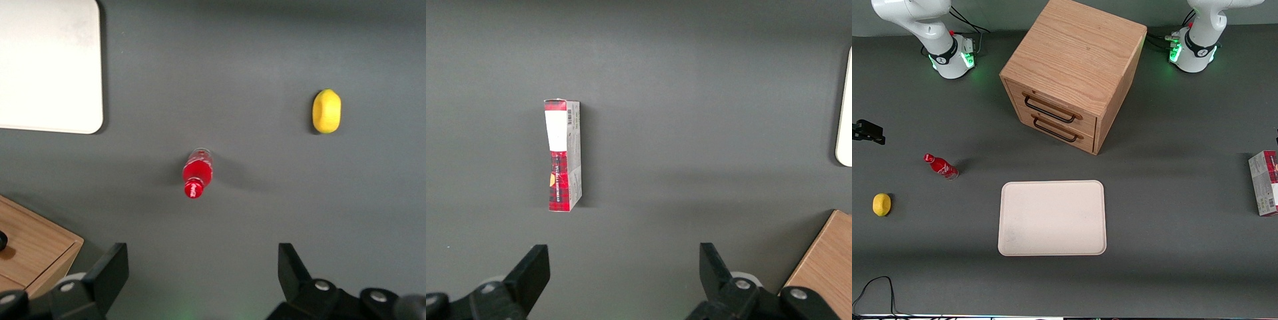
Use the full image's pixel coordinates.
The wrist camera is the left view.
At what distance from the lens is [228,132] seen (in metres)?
0.546

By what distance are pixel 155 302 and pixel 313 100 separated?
61.9 centimetres

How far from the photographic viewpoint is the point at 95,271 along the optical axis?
11.0 cm

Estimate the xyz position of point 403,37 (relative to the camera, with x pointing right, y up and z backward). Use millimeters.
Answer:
(369, 243, -501)

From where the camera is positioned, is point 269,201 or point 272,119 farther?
point 269,201

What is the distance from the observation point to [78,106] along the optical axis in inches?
20.98

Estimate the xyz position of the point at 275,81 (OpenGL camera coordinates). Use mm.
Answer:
(121, 161, -520)

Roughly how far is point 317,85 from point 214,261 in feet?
1.525

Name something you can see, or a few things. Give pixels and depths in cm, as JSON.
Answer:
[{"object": "cabinet", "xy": [33, 250], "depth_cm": 50.5}, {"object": "bottle", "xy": [197, 173], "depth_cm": 41.2}]

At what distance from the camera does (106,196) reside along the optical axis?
0.584 metres

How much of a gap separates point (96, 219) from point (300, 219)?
476 millimetres

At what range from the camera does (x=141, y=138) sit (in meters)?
0.551

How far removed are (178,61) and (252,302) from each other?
0.605 meters

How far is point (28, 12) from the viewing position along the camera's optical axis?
49.1 cm

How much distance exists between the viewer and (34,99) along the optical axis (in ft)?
1.739

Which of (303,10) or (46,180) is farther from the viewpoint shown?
(46,180)

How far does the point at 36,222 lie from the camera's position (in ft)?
1.873
